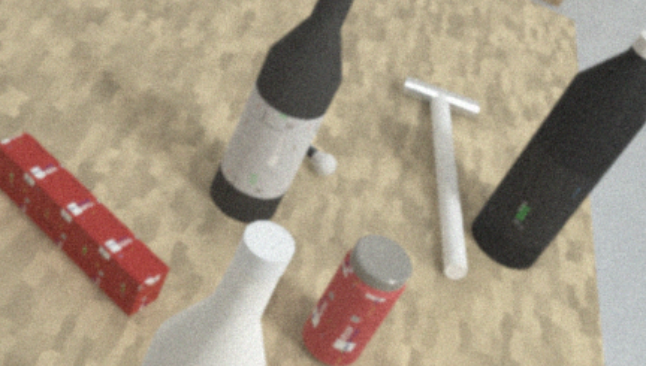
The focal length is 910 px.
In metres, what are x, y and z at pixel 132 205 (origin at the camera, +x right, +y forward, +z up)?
(-0.190, 0.911, -0.022)

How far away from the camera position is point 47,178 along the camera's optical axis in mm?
830

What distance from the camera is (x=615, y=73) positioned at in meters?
0.916

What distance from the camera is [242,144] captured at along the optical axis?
2.946ft

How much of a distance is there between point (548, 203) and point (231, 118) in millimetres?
375

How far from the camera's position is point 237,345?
0.545 metres

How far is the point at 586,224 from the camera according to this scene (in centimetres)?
119.1

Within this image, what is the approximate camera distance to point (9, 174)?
2.765 ft

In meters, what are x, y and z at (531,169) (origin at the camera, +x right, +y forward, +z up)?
(0.228, 0.994, 0.015)

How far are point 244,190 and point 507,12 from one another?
0.810m

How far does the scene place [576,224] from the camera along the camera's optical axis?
1.182m

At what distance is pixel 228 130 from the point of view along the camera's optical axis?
1.049 metres
